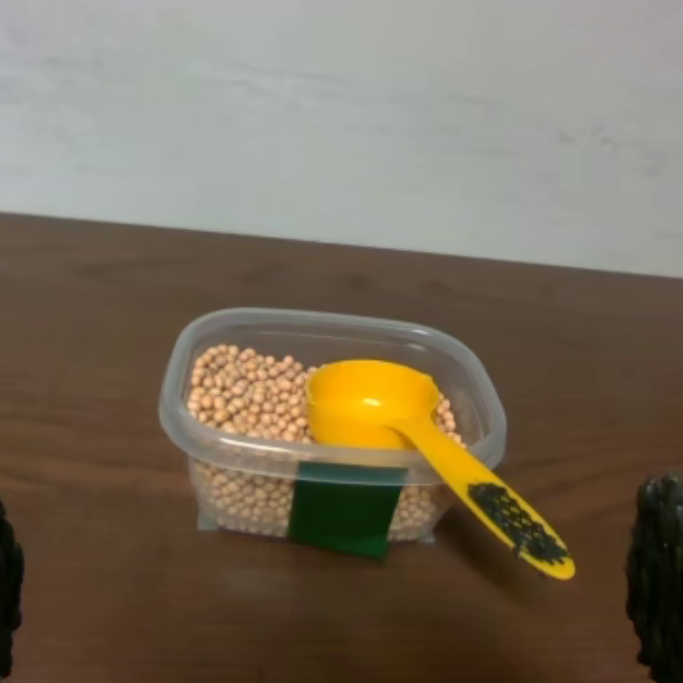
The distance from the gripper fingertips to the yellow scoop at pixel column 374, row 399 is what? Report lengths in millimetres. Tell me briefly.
My estimate: 207mm.
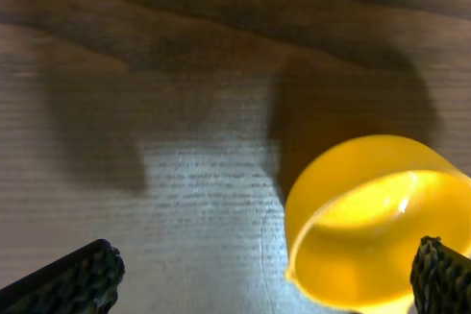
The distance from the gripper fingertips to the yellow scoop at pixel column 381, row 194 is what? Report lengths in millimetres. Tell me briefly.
My estimate: 57mm.
